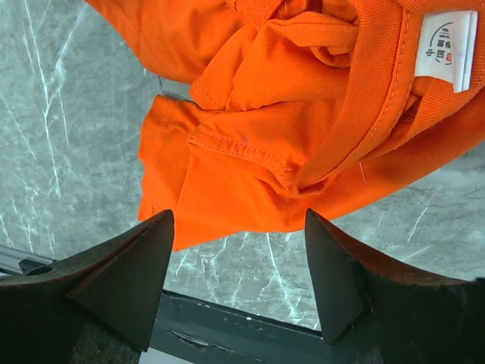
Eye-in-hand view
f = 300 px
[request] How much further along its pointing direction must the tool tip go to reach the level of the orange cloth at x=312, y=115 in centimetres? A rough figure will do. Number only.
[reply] 6
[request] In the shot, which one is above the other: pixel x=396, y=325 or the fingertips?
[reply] the fingertips
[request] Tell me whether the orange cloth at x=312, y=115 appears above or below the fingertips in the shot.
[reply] above
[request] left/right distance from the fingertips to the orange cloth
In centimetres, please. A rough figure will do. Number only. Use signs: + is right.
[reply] 4
